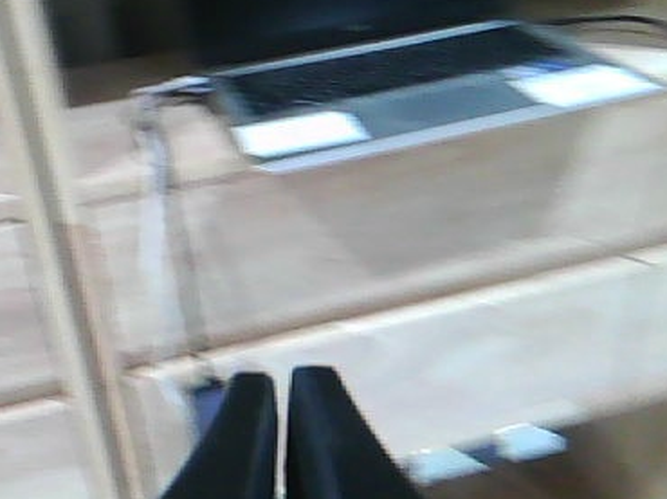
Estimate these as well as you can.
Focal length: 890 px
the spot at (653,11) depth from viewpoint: 86.1 cm
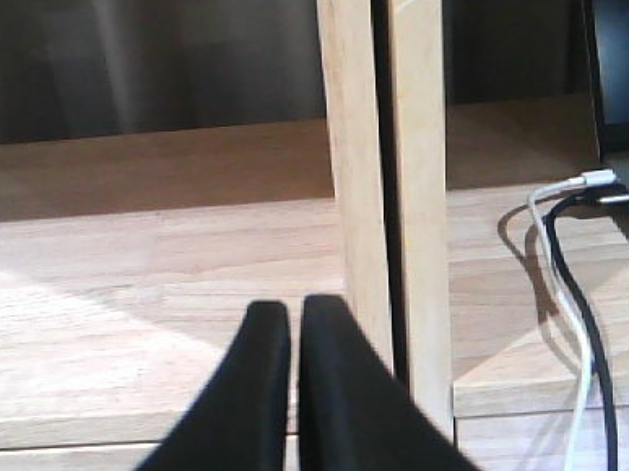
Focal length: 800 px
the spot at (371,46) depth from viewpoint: 27.2 cm
